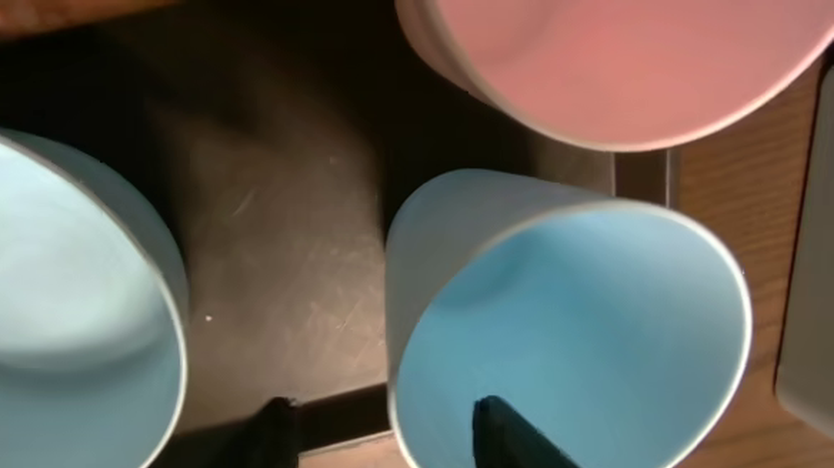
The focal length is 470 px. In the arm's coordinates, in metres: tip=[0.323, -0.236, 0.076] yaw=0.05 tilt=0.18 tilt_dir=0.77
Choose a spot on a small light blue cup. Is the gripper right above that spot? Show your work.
Small light blue cup: pixel (591, 343)
Where the gripper would land: (348, 277)
Error right in the image ≈ 0.060 m
Error up in the image ≈ 0.002 m
Image right, in the arm's axes = (cos(yaw), sin(yaw)) = (cos(0.05), sin(0.05)) = (0.999, 0.050)
Image up, in the arm's axes = (-sin(yaw), cos(yaw)) = (-0.050, 0.999)
Move = error right × image right + error up × image up = 0.060 × (0.999, 0.050) + 0.002 × (-0.050, 0.999) = (0.060, 0.005) m
Target = tip + move = (0.323, -0.236) + (0.060, 0.005) = (0.383, -0.231) m
Length of the move = √(0.060² + 0.005²) = 0.060 m
Lined up (within 0.02 m)? 0.060 ≥ 0.02, so no
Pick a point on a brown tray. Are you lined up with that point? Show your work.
Brown tray: pixel (293, 244)
Where the gripper would land: (348, 277)
Error right in the image ≈ -0.019 m
Error up in the image ≈ 0.013 m
Image right, in the arm's axes = (cos(yaw), sin(yaw)) = (cos(0.05), sin(0.05)) = (0.999, 0.050)
Image up, in the arm's axes = (-sin(yaw), cos(yaw)) = (-0.050, 0.999)
Move = error right × image right + error up × image up = -0.019 × (0.999, 0.050) + 0.013 × (-0.050, 0.999) = (-0.020, 0.012) m
Target = tip + move = (0.323, -0.236) + (-0.020, 0.012) = (0.303, -0.224) m
Length of the move = √((-0.020)² + 0.012²) = 0.023 m
Lined up (within 0.02 m)? 0.023 ≥ 0.02, so no
